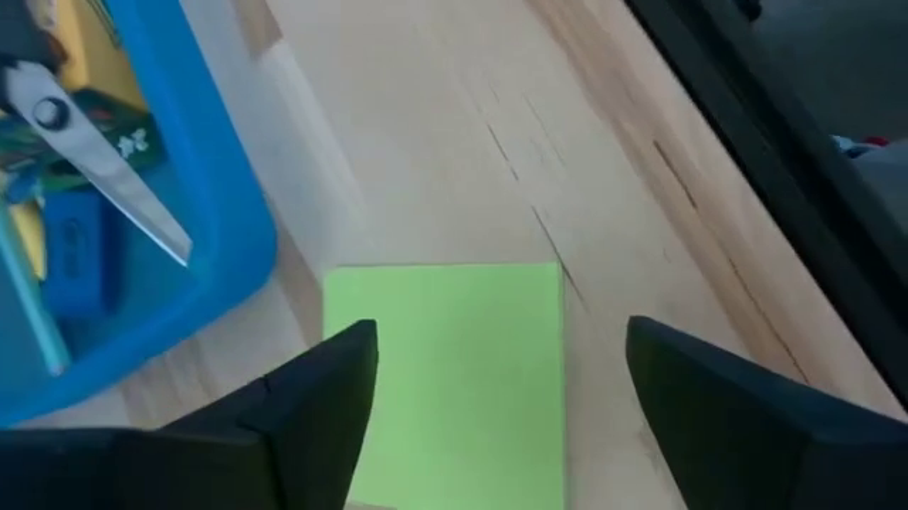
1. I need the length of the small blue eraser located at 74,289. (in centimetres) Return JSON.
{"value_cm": 5.0}
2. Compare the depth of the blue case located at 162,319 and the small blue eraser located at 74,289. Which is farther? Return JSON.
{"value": "small blue eraser"}
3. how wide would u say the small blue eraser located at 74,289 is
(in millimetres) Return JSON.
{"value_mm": 23}
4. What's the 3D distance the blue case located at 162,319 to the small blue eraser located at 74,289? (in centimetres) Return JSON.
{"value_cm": 7.8}
